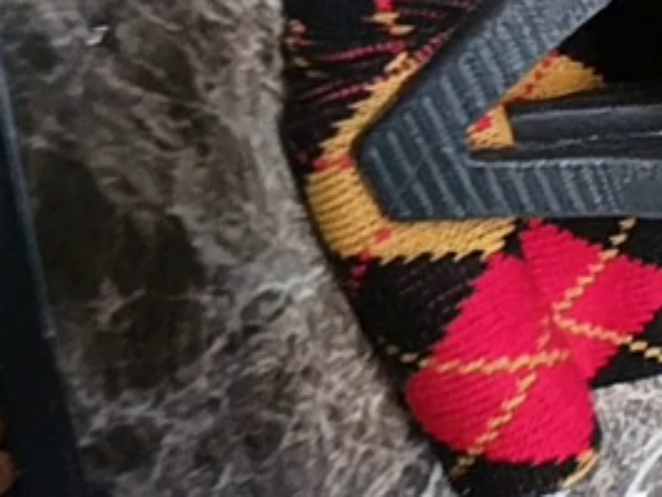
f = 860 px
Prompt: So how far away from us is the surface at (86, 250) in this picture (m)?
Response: 0.129 meters

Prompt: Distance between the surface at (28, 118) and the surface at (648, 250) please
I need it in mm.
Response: 114 millimeters

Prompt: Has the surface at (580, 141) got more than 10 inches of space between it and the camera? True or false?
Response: false

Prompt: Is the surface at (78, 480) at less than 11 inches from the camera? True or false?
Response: true

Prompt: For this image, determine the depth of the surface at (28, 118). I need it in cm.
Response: 12.1 centimeters

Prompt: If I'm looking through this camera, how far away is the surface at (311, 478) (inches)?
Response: 6.1 inches

